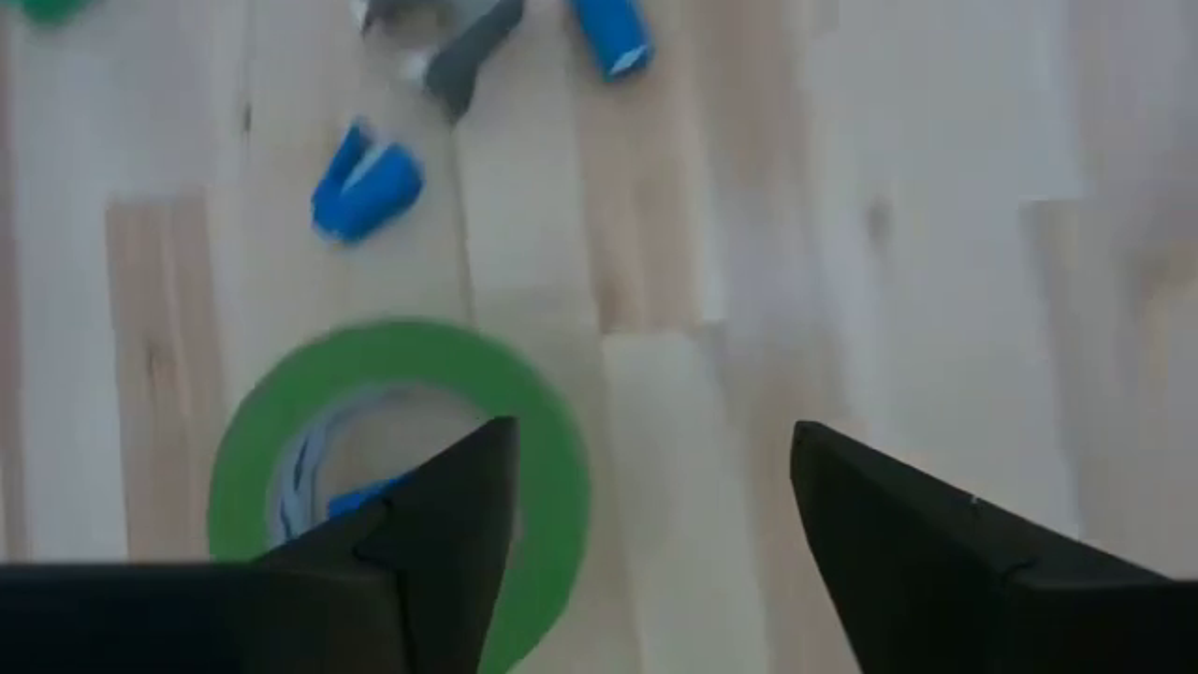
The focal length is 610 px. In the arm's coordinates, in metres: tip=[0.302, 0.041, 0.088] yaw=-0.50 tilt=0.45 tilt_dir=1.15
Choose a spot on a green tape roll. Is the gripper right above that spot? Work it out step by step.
Green tape roll: at (394, 352)
Where the gripper would land: (641, 418)
Offset right in the image ≈ -0.079 m
Offset up in the image ≈ 0.021 m
Image right, in the arm's axes = (cos(yaw), sin(yaw)) = (cos(-0.50), sin(-0.50)) = (0.878, -0.479)
Image up, in the arm's axes = (-sin(yaw), cos(yaw)) = (0.479, 0.878)
Move = offset right · image right + offset up · image up = -0.079 · (0.878, -0.479) + 0.021 · (0.479, 0.878) = (-0.059, 0.056) m
New position = tip + move = (0.302, 0.041) + (-0.059, 0.056) = (0.243, 0.097) m
Distance to move = √((-0.059)² + 0.056²) = 0.081 m
Lined up (within 0.02 m)? 0.081 ≥ 0.02, so no
